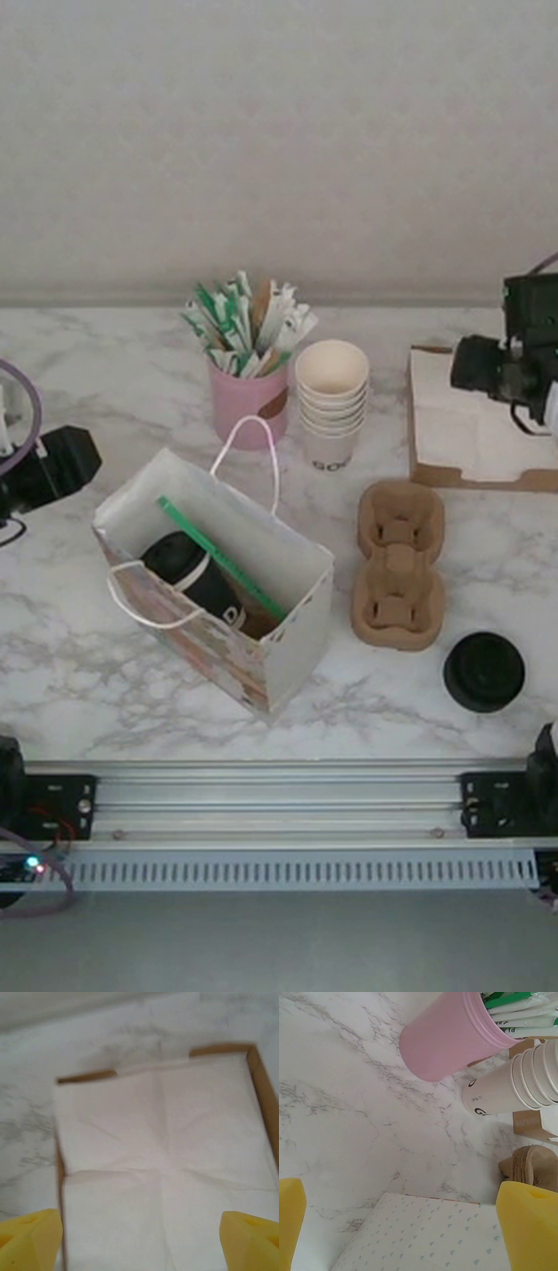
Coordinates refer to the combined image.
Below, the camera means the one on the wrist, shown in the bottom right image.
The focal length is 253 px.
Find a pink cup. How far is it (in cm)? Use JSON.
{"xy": [452, 1038], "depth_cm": 31.8}
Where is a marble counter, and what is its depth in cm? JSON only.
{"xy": [290, 1058], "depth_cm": 30.5}
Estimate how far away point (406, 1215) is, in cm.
24.7
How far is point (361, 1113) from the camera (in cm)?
33.9
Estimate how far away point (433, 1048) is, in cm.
34.7
